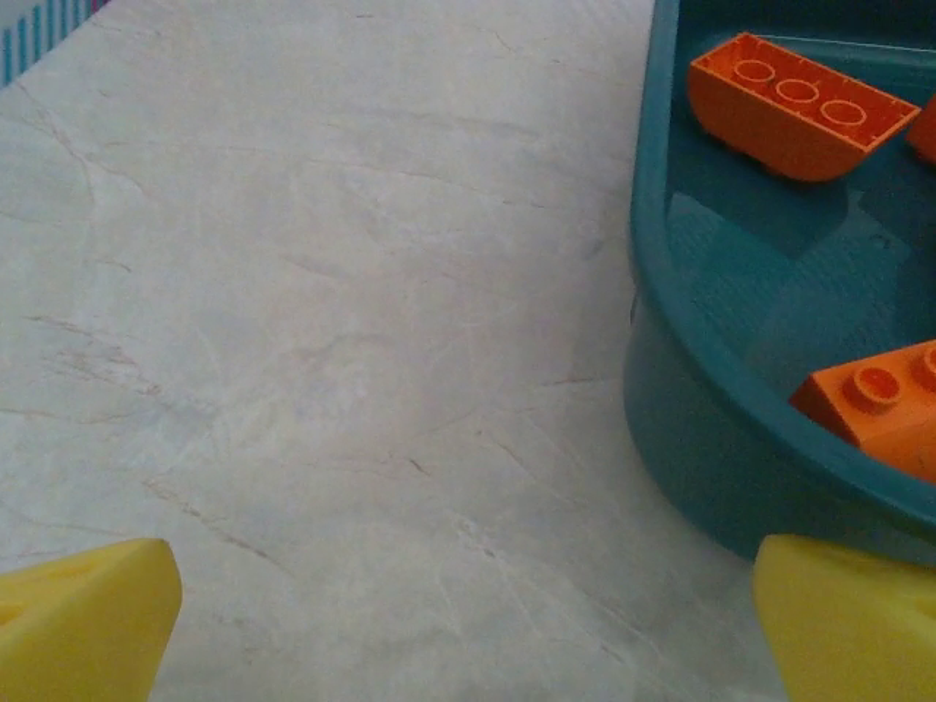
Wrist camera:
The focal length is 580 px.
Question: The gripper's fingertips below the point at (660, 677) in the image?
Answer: No.

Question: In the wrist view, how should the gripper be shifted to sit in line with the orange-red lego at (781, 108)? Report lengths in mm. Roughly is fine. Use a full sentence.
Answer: To aim the arm at the orange-red lego at (781, 108), jog it 97 millimeters to the right and 63 millimeters up.

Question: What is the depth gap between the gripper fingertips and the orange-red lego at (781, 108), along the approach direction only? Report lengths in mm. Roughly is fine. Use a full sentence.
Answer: Along the gripper's pointing direction, the orange-red lego at (781, 108) lies ahead of the fingertips by 118 millimeters.

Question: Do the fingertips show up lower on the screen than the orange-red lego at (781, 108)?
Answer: Yes.

